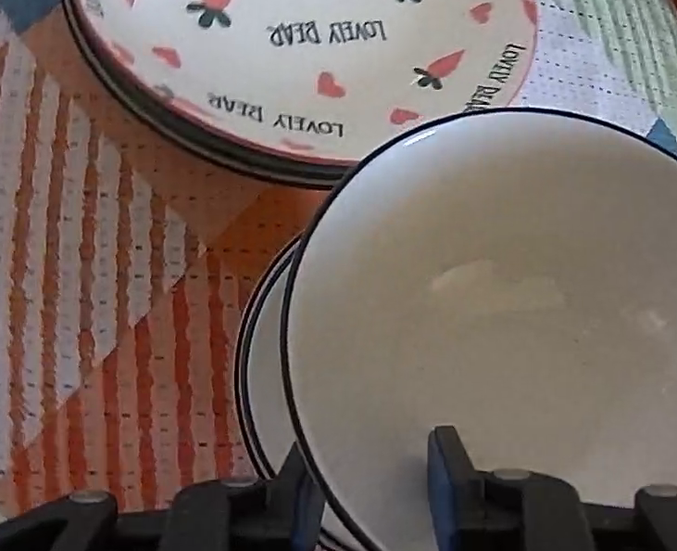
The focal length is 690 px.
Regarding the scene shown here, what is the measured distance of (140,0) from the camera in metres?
0.244

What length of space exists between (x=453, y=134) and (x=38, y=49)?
185 mm

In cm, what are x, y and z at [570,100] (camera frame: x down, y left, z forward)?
(-9.2, -12.1, 34.2)

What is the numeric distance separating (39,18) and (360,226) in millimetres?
191

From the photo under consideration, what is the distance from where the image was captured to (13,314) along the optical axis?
225 mm

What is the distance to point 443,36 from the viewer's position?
0.290m

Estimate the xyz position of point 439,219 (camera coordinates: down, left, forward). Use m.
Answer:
(-0.014, -0.024, 0.166)

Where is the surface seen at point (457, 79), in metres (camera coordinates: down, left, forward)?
(-0.082, -0.049, 0.278)

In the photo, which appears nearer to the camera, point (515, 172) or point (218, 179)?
point (515, 172)

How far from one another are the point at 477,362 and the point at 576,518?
86 millimetres

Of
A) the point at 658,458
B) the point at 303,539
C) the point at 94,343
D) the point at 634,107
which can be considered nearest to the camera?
the point at 303,539

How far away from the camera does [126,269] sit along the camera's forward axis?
9.60 inches

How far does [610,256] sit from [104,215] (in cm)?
17.5

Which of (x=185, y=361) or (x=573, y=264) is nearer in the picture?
(x=573, y=264)

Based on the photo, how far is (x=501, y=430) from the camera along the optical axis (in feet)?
0.543

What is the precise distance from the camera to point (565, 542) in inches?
3.11

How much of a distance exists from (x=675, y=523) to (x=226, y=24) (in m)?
0.238

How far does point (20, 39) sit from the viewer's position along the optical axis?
25.1 centimetres

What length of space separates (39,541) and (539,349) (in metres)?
0.130

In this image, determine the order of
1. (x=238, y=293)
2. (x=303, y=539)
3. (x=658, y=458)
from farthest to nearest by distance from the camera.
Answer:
(x=238, y=293) > (x=658, y=458) > (x=303, y=539)

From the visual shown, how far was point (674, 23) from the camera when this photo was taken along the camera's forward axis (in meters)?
0.401

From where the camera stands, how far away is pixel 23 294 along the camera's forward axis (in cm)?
22.8

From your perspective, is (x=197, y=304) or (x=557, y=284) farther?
(x=197, y=304)
